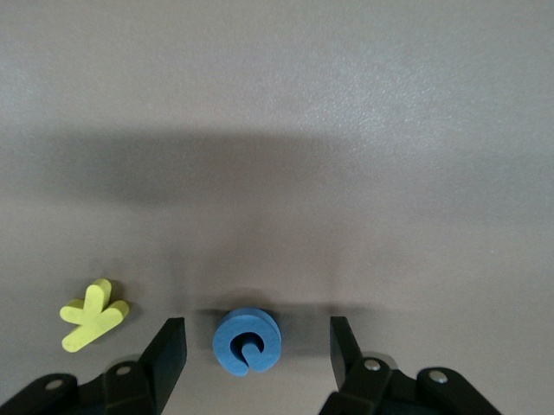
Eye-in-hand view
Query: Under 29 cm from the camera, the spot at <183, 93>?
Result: yes
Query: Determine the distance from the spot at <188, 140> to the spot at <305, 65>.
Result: 5.8 cm
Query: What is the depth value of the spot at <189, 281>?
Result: 15.6 cm
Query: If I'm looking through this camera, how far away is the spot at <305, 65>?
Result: 13.5 cm
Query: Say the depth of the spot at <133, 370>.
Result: 11.0 cm
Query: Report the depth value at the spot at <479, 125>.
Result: 13.9 cm
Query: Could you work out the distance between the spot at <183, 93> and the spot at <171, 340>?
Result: 10.1 cm
